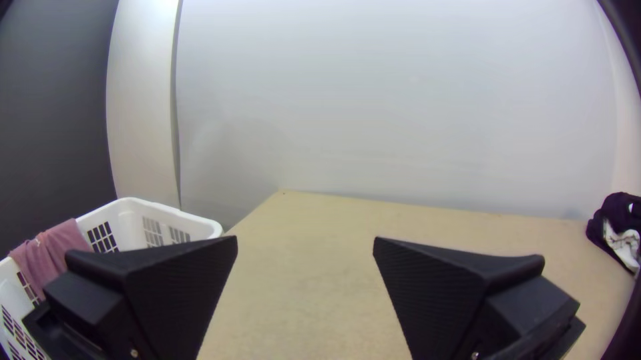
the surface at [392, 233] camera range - 13.4 inches.
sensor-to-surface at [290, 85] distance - 21.2 inches.
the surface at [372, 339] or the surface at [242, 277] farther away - The surface at [242, 277].
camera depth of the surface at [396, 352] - 6.0 inches.
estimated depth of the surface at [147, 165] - 29.3 inches.
